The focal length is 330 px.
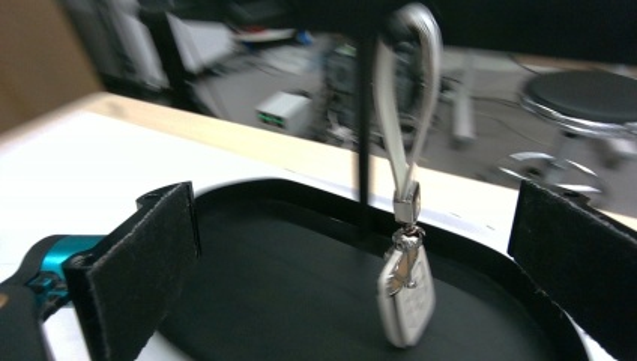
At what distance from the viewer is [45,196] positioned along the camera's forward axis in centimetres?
35.3

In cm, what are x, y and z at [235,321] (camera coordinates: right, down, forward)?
(-5.8, 9.8, 22.6)

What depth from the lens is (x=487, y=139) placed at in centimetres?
159.6

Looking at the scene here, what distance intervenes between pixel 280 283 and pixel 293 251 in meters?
0.030

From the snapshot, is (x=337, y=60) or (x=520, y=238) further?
(x=337, y=60)

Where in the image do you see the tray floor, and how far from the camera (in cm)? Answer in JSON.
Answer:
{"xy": [286, 300], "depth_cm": 23.6}

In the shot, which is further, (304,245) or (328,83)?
(328,83)

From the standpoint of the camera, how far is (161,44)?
1.141 m

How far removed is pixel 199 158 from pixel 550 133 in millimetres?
1783

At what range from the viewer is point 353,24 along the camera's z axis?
14.8 cm

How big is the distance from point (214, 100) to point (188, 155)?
1739 mm

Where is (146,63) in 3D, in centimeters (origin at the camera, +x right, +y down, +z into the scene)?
(-90.8, -61.4, 171.8)

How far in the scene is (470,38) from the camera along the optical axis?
0.126m

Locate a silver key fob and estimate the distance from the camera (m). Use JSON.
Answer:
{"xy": [406, 297], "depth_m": 0.184}

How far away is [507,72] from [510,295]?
7.726 ft

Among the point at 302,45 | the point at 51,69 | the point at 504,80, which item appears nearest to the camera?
the point at 51,69

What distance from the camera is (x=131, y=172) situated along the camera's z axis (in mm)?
372

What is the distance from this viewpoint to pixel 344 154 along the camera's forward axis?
39.3cm

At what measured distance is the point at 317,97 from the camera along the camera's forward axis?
1.671 meters
